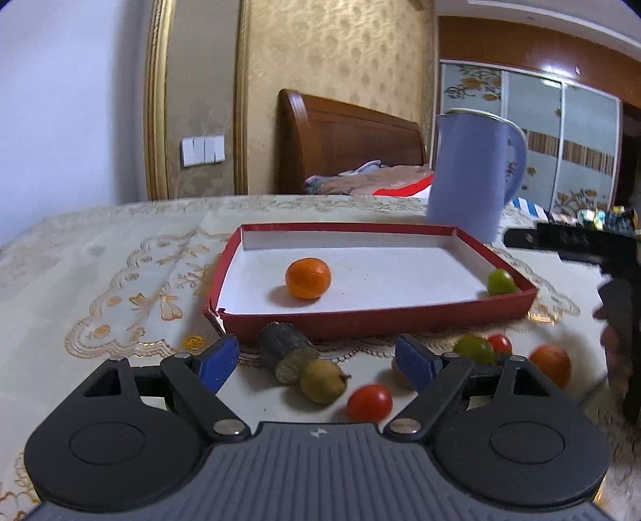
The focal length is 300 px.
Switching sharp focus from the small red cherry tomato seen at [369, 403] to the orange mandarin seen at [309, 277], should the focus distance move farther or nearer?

farther

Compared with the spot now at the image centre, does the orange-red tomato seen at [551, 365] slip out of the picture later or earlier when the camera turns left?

earlier

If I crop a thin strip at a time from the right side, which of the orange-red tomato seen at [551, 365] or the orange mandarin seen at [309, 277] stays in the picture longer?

the orange mandarin

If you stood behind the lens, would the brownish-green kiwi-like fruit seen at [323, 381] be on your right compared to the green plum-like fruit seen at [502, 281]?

no

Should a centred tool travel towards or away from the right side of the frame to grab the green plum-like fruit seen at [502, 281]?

towards

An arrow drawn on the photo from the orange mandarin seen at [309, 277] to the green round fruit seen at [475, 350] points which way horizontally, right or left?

right

